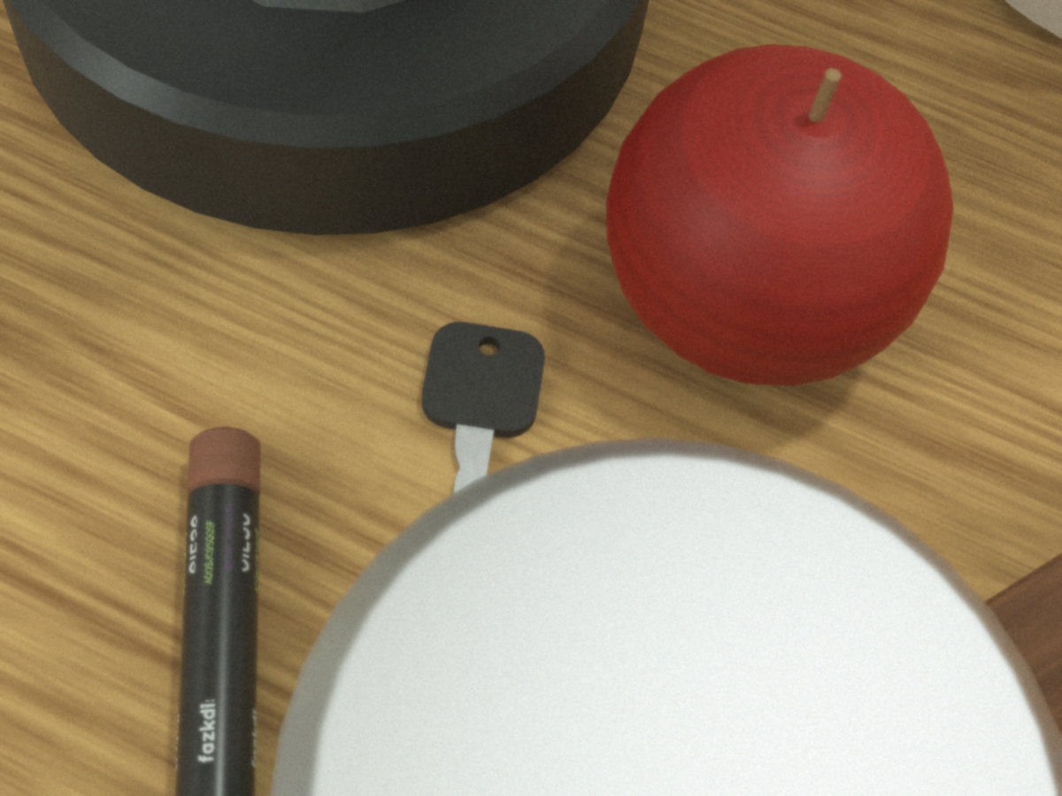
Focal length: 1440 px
Q: Which is the more distant of pixel (327,723) and the key at (481,389)?
A: The key at (481,389).
Q: What depth would a depth sensor at the camera report for pixel (1053,713)?
A: 8.7 inches.
Q: please estimate depth for pixel (491,418)
A: 10.3 inches.
